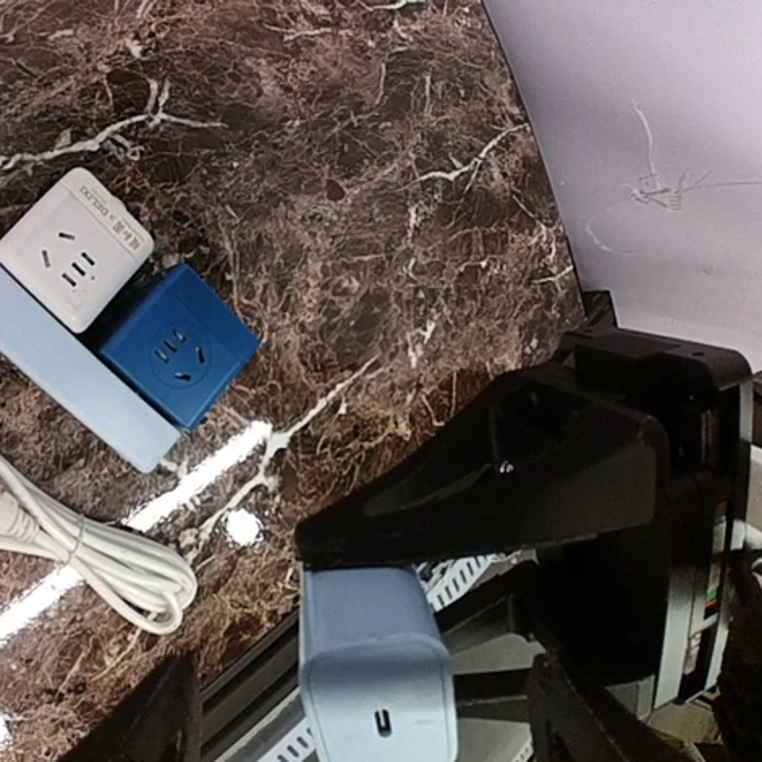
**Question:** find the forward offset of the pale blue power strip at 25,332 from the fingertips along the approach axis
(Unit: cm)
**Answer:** 14.0 cm in the pointing direction.

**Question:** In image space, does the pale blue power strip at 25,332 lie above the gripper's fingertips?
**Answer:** Yes.

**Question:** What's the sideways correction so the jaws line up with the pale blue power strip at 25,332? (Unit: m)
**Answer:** Approximately 0.148 m to the left.

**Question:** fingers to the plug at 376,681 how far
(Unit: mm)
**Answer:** roughly 4 mm

